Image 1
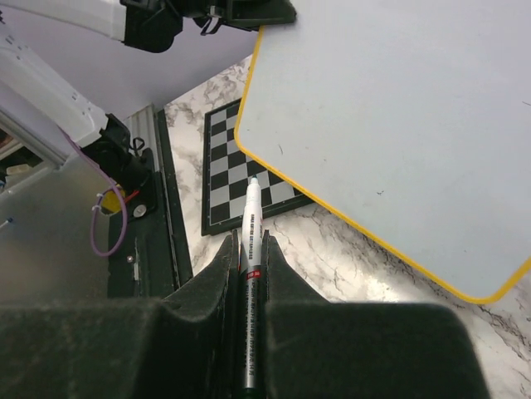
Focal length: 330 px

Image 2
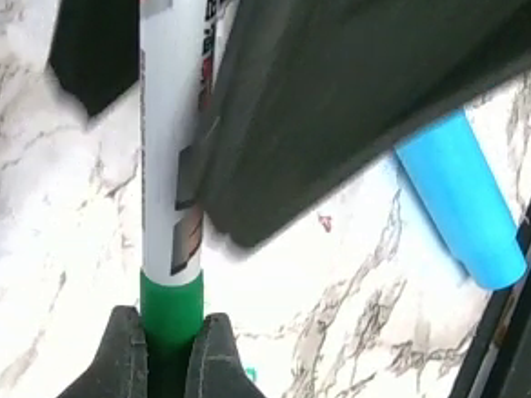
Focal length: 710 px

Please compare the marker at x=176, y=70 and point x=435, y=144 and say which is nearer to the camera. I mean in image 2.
marker at x=176, y=70
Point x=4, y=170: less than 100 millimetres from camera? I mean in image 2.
No.
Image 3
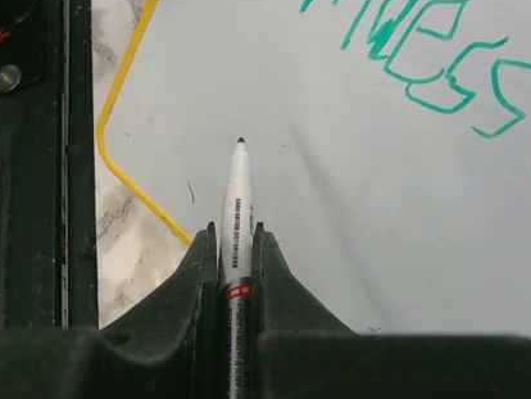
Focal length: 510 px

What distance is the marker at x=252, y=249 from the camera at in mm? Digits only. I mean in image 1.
135
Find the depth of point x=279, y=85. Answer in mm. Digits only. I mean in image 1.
375
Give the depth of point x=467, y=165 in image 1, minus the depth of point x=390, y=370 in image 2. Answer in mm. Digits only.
-44
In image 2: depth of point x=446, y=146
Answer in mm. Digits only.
308
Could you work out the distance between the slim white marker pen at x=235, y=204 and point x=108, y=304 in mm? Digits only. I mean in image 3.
259
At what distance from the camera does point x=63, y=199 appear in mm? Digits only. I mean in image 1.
774
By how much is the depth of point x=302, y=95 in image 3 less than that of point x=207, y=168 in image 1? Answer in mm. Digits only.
337
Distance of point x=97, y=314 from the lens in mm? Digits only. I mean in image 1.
36
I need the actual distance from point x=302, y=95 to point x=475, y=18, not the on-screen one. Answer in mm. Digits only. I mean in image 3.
89
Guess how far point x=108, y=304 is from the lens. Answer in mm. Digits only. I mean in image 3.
381
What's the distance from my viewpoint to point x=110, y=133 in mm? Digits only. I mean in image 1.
580
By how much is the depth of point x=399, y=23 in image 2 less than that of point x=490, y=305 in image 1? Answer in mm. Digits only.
231
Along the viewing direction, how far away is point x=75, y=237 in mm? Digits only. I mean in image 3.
414
